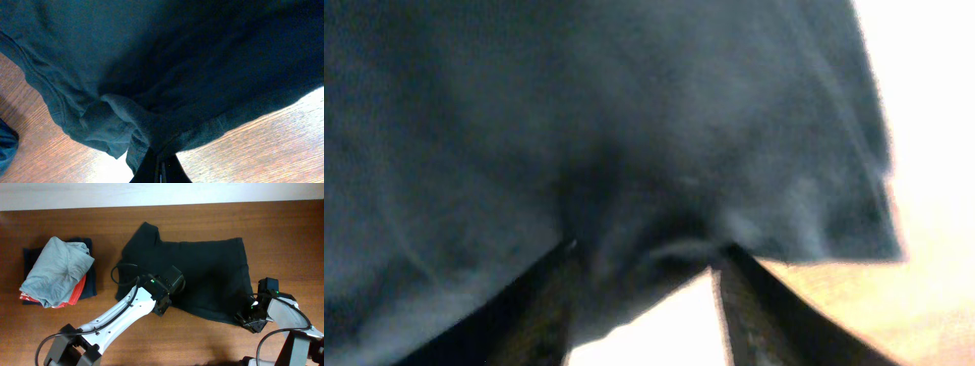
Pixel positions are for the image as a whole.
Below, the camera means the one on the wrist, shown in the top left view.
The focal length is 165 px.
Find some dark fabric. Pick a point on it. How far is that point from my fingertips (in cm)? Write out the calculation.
Where the fingertips would meet: at (161, 150), depth ≈ 9.5 cm
Dark fabric: at (167, 66), depth ≈ 16.9 cm
Ahead = object depth − fingertip depth = 16.9 − 9.5 = 7.4 cm
Right of the fingertips ≈ 0.6 cm
Down from the fingertips ≈ -6.0 cm
Straight-line distance = √(ahead² + right² + down²) = √(7.4² + 0.6² + (-6.0)²) = 9.5 cm
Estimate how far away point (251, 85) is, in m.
0.150
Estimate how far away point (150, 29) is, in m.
0.160
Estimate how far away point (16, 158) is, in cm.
26.5
